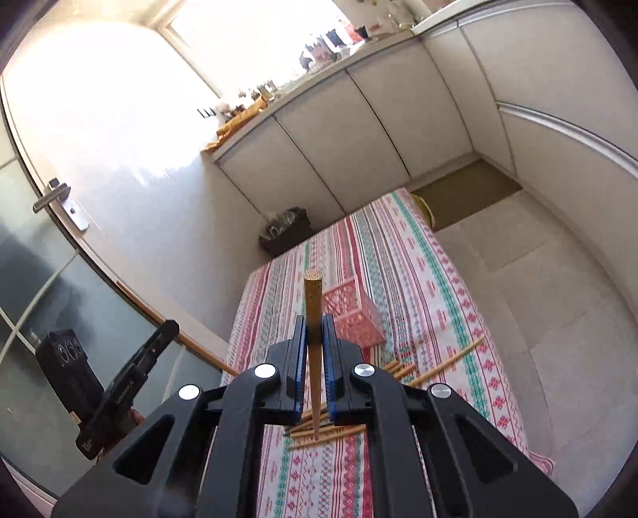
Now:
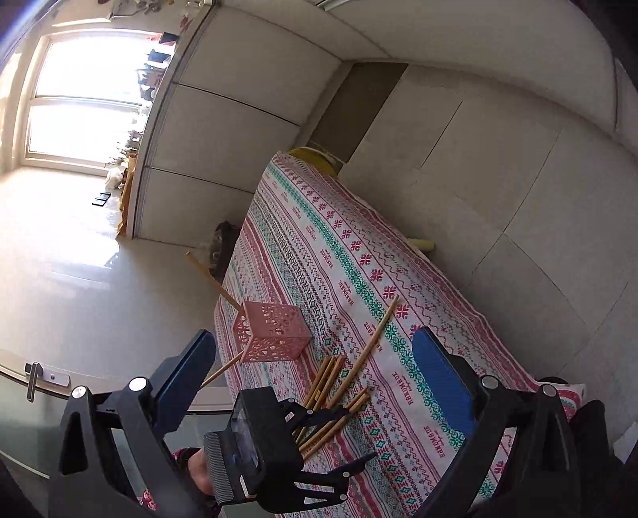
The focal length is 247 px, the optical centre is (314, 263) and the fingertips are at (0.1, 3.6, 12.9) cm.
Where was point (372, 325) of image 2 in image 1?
[454, 350]
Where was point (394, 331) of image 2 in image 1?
[471, 359]
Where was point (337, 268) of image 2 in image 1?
[439, 299]
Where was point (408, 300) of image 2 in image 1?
[488, 343]
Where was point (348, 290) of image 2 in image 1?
[444, 318]
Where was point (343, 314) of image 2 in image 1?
[430, 333]
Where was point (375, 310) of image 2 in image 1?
[461, 340]
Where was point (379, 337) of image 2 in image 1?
[456, 360]
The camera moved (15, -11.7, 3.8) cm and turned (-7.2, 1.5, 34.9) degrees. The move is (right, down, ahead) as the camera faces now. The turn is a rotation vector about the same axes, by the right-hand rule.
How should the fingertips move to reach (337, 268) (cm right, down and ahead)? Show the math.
Match in image 1: (439, 299)
Lens distortion: too large to triangulate
Depth by eye: about 33.7 cm
Right of the camera = (x - centre x) * depth / focal length = (337 - 314) * 33.7 / 247 = 3.1 cm
Down from the camera = (y - centre y) * depth / focal length = (268 - 263) * 33.7 / 247 = 0.7 cm
From the fingertips = (right, down, depth) - fingertips = (3.1, 0.7, 33.7) - (0.1, 3.6, 12.9) = (3.0, -2.9, 20.8) cm
Would the fingertips close on that exact spot? no
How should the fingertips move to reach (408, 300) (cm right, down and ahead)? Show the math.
Match in image 1: (488, 343)
Lens distortion: too large to triangulate
Depth by eye: about 24.0 cm
Right of the camera: about 9.6 cm
Down from the camera: about 3.8 cm
From the fingertips = (right, down, depth) - fingertips = (9.6, 3.8, 24.0) - (0.1, 3.6, 12.9) = (9.5, 0.2, 11.1) cm
Would the fingertips close on that exact spot? no
